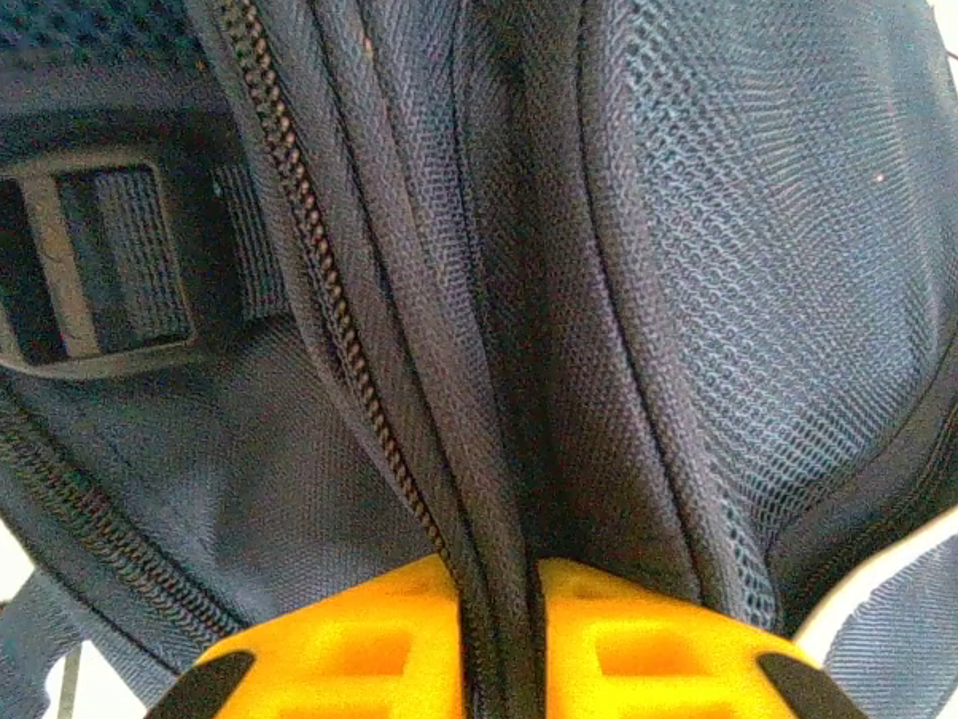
Question: you need to point at the bag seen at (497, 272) - up or down in your camera picture?
Answer: up

Question: Say whether the zipper seen at (59, 487) is less than 100 millimeters from the pincer tips. Yes or no?
Answer: yes

Question: What's the remaining forward stroke to the bag? Report lengths in millimeters. Digits only.
Answer: 13

